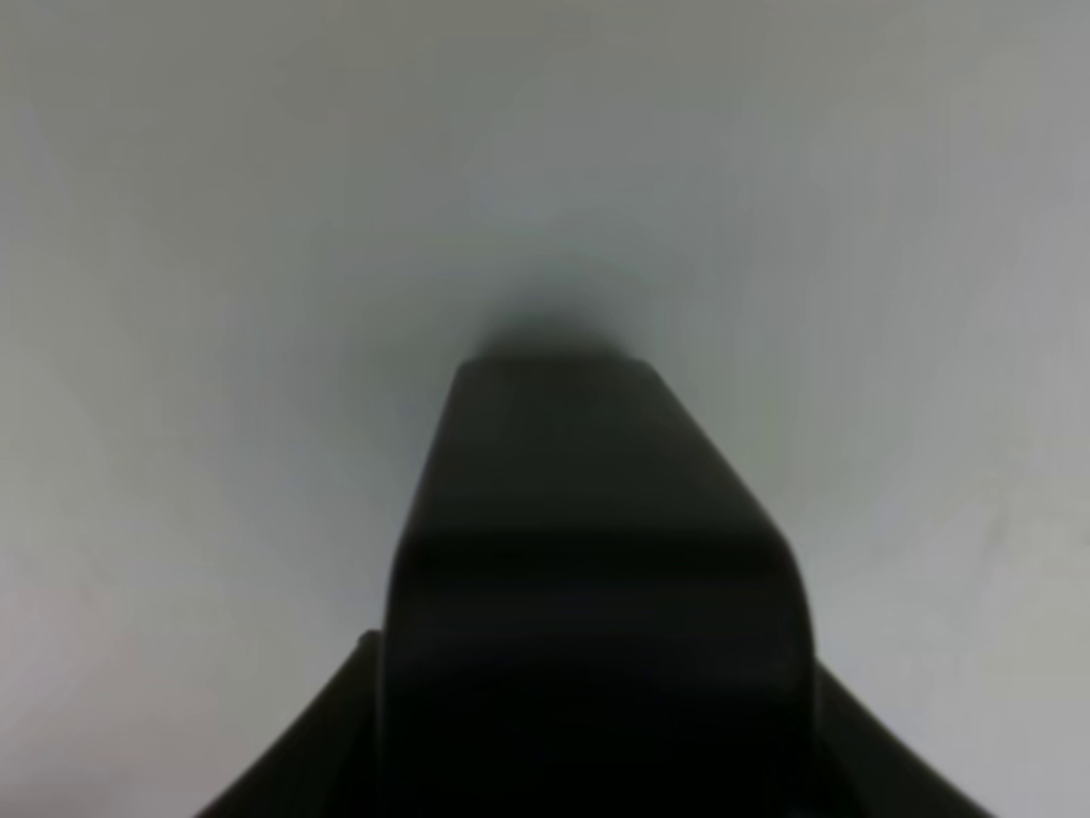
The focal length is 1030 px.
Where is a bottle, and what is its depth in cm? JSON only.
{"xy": [596, 581], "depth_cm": 8.2}
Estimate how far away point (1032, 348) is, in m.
0.171
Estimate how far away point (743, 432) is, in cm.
17.2
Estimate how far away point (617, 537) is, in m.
0.085
